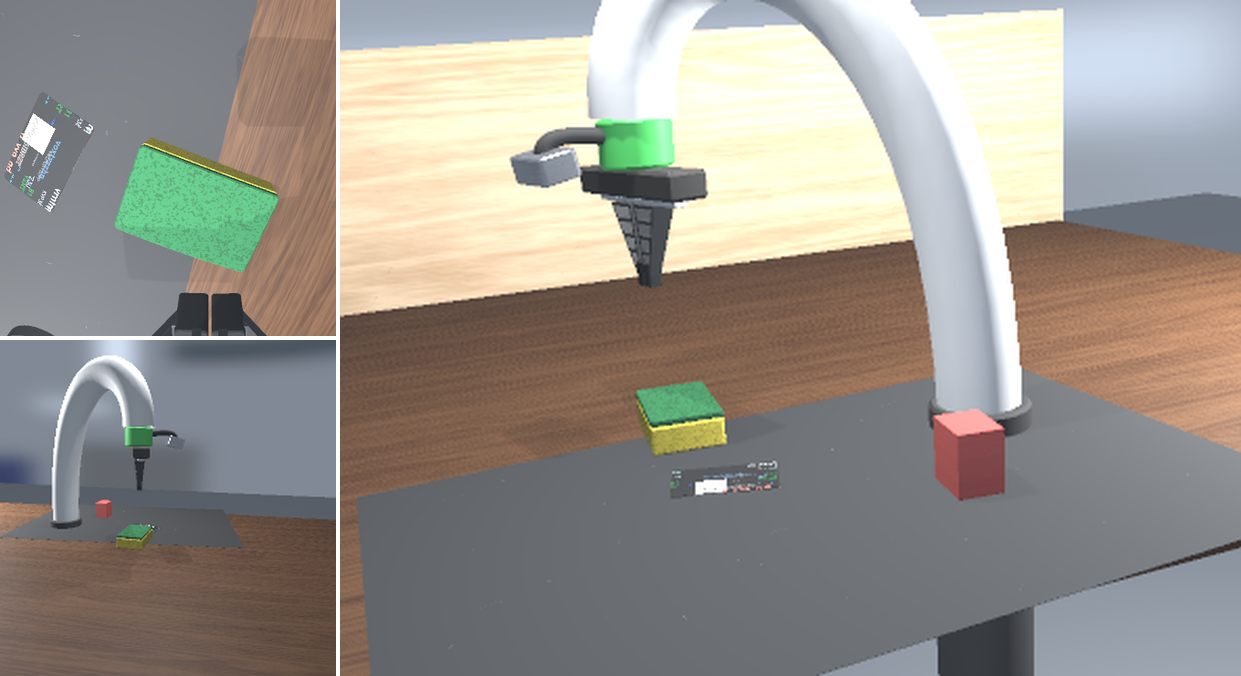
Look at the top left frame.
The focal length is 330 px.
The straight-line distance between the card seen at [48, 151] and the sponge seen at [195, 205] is 5.0 inches.
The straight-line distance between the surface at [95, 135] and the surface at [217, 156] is 3.7 inches.
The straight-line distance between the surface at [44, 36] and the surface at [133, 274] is 8.2 inches.
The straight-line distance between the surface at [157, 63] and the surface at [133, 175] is 3.2 inches.
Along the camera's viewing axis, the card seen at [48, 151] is 10.2 inches out.
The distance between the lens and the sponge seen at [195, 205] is 8.7 inches.
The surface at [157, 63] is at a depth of 9.1 inches.
